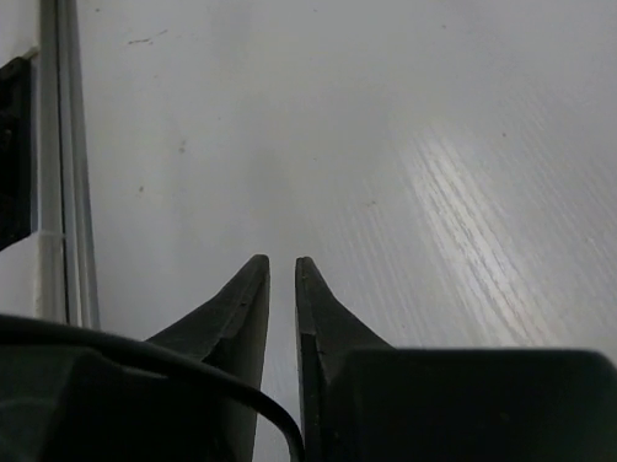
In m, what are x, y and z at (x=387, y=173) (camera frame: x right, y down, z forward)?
(0.042, -0.030, 0.254)

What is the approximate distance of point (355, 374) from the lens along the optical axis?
0.109 ft

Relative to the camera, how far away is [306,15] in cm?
31.6

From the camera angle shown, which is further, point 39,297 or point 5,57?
point 5,57

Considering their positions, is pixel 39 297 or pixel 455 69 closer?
pixel 455 69

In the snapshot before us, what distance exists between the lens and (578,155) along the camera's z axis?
21.8 centimetres

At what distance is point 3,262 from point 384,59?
30.2cm

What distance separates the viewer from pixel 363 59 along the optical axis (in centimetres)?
28.5

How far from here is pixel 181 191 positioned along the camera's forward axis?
31.0 cm

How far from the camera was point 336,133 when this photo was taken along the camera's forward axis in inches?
10.85

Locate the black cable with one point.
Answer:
[280,411]

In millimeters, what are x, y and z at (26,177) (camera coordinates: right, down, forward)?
(-224, -42, 374)

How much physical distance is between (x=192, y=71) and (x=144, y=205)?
105 millimetres

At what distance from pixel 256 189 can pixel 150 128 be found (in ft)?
0.368

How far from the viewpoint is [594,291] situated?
199 millimetres

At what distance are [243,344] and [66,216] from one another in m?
0.312

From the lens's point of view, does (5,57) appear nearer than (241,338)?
No

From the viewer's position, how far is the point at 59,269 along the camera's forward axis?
0.337 metres
